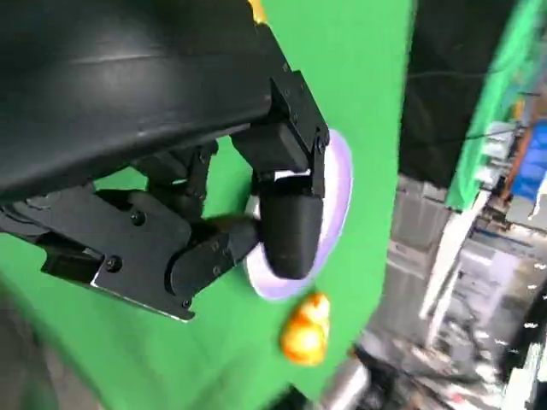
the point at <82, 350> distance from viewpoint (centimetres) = 23
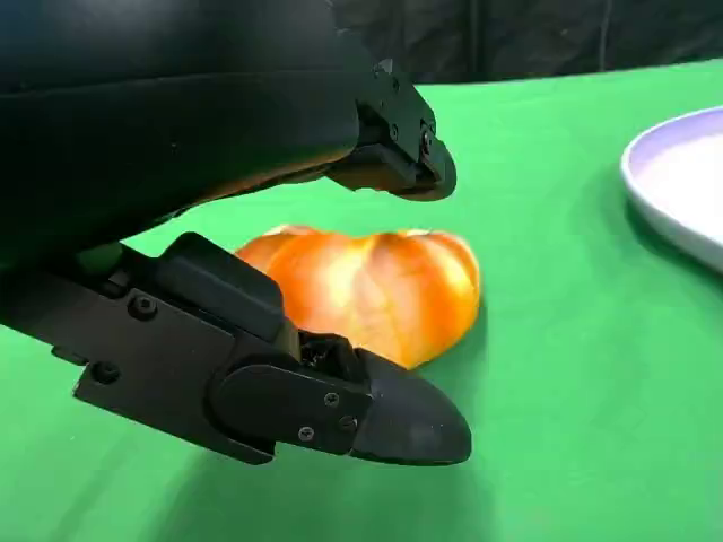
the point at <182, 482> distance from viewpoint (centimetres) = 14
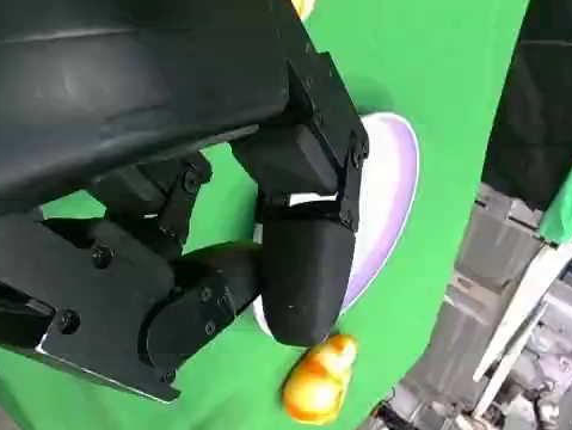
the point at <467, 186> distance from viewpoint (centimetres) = 62
